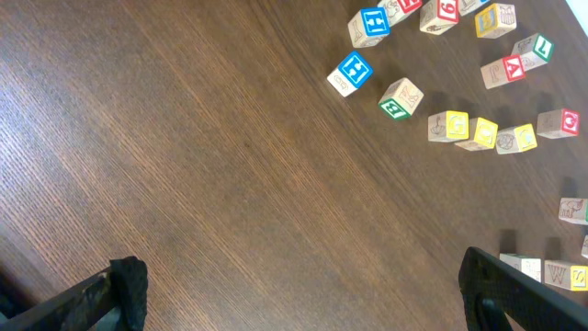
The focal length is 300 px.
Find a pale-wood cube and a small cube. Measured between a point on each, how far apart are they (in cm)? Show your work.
Pale-wood cube: pixel (497, 17), depth ≈ 36.4 cm
Small cube: pixel (558, 122), depth ≈ 38.5 cm
Difference in the image plane ≈ 15.7 cm
Depth difference = 38.5 − 36.4 = 2.1 cm
Distance = √(difference in the image plane² + depth difference²) = √(15.7² + 2.1²) = 15.8 cm
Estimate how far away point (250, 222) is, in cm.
29.8
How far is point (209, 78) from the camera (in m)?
0.295
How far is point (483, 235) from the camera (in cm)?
37.4
